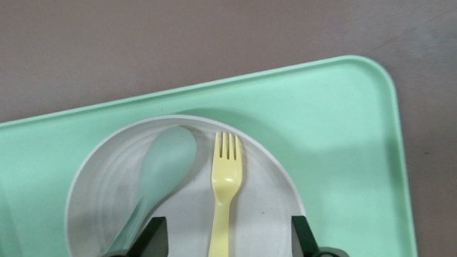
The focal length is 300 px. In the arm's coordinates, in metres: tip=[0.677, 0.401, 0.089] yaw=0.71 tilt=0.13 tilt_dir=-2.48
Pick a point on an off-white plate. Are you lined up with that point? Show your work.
Off-white plate: pixel (266, 230)
Where the gripper would land: (247, 179)
Gap right in the image ~ 0.015 m
Gap up in the image ~ -0.044 m
Image right, in the arm's axes = (cos(yaw), sin(yaw)) = (cos(0.71), sin(0.71)) = (0.758, 0.652)
Image up, in the arm's axes = (-sin(yaw), cos(yaw)) = (-0.652, 0.758)
Move = gap right * image right + gap up * image up = 0.015 * (0.758, 0.652) + (-0.044) * (-0.652, 0.758) = (0.040, -0.024) m
Target = tip + move = (0.677, 0.401) + (0.040, -0.024) = (0.717, 0.377) m
Length of the move = sqrt(0.040**2 + (-0.024)**2) = 0.047 m
Lined up (within 0.02 m)? 0.047 >= 0.02, so no
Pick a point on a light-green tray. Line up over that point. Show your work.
Light-green tray: pixel (340, 133)
Where the gripper would land: (247, 179)
Gap right in the image ~ 0.074 m
Gap up in the image ~ 0.038 m
Image right, in the arm's axes = (cos(yaw), sin(yaw)) = (cos(0.71), sin(0.71)) = (0.758, 0.652)
Image up, in the arm's axes = (-sin(yaw), cos(yaw)) = (-0.652, 0.758)
Move = gap right * image right + gap up * image up = 0.074 * (0.758, 0.652) + 0.038 * (-0.652, 0.758) = (0.031, 0.077) m
Target = tip + move = (0.677, 0.401) + (0.031, 0.077) = (0.708, 0.478) m
Length of the move = sqrt(0.031**2 + 0.077**2) = 0.083 m
Lined up before moving (within 0.02 m)? 0.083 >= 0.02, so no
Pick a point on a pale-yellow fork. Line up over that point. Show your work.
Pale-yellow fork: pixel (225, 203)
Where the gripper would land: (247, 179)
Gap right in the image ~ -0.018 m
Gap up in the image ~ -0.018 m
Image right, in the arm's axes = (cos(yaw), sin(yaw)) = (cos(0.71), sin(0.71)) = (0.758, 0.652)
Image up, in the arm's axes = (-sin(yaw), cos(yaw)) = (-0.652, 0.758)
Move = gap right * image right + gap up * image up = -0.018 * (0.758, 0.652) + (-0.018) * (-0.652, 0.758) = (-0.002, -0.025) m
Target = tip + move = (0.677, 0.401) + (-0.002, -0.025) = (0.675, 0.376) m
Length of the move = sqrt((-0.002)**2 + (-0.025)**2) = 0.025 m
Lined up before moving (within 0.02 m)? 0.025 >= 0.02, so no
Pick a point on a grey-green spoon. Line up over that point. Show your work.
Grey-green spoon: pixel (158, 172)
Where the gripper would land: (247, 179)
Gap right in the image ~ -0.066 m
Gap up in the image ~ 0.012 m
Image right, in the arm's axes = (cos(yaw), sin(yaw)) = (cos(0.71), sin(0.71)) = (0.758, 0.652)
Image up, in the arm's axes = (-sin(yaw), cos(yaw)) = (-0.652, 0.758)
Move = gap right * image right + gap up * image up = -0.066 * (0.758, 0.652) + 0.012 * (-0.652, 0.758) = (-0.058, -0.034) m
Target = tip + move = (0.677, 0.401) + (-0.058, -0.034) = (0.619, 0.367) m
Length of the move = sqrt((-0.058)**2 + (-0.034)**2) = 0.067 m
Lined up before moving (within 0.02 m)? 0.067 >= 0.02, so no
